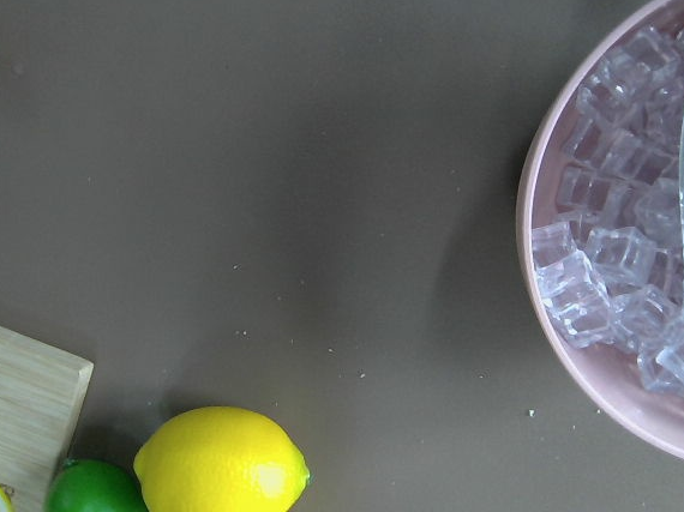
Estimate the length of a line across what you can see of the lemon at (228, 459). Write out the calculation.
Physical span ~ 9.1 cm
Endpoints: (135, 459), (304, 459)
Apparent span = 304 - 135 = 169 px
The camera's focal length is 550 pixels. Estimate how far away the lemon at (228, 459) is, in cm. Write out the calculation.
Depth = focal length * physical span / apparent span = 550 * 9.1 / 169 = 29.6 cm
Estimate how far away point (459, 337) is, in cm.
32.2
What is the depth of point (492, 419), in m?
0.32
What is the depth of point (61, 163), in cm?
33.2
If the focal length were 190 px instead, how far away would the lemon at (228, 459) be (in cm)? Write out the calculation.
Depth = focal length * physical span / apparent span = 190 * 9.1 / 169 = 10.2 cm
